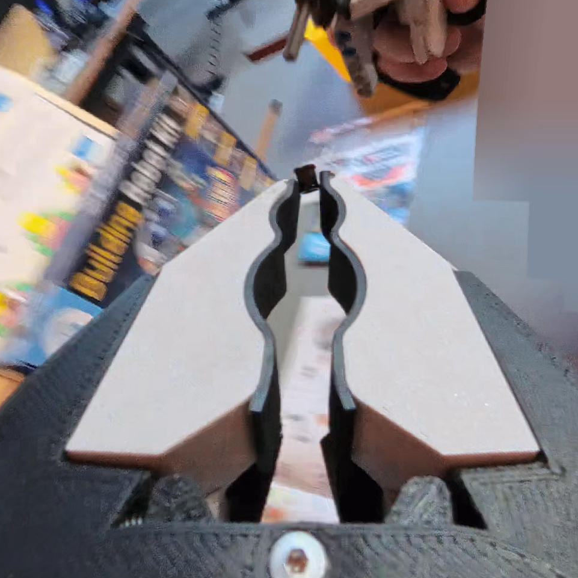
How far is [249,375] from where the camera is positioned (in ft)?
0.256

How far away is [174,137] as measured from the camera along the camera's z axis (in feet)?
1.583

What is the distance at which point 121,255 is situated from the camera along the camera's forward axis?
1.408 ft

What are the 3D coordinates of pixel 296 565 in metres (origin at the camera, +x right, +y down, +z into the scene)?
(0.001, 0.029, 0.057)

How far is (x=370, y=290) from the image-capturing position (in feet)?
0.300

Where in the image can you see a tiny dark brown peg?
[305,178]

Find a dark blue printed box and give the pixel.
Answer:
(172,198)

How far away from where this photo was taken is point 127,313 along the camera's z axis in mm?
90

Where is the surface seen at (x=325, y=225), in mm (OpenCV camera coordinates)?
(10, -18, 125)

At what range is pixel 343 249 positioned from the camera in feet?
0.333

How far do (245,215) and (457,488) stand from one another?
0.073 meters

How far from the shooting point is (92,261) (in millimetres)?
408

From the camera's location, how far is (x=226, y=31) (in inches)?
128.60

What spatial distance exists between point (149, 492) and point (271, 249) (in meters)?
0.052

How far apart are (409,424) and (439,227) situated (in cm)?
43.9
